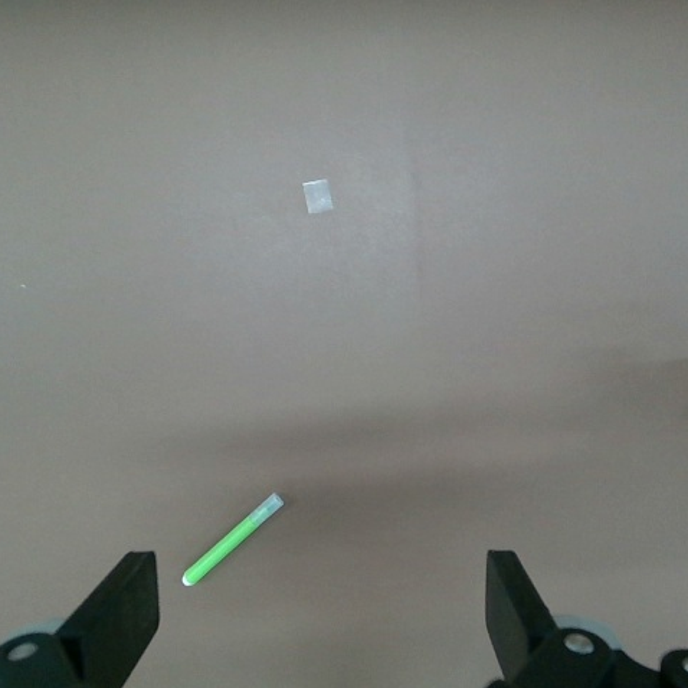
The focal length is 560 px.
**Looking down from my wrist, is the green pen off to my left? (yes/no)**
yes

**Determine the axial distance between the fingertips and the green pen. Report lengths in centimeters.**
~39.1 centimetres

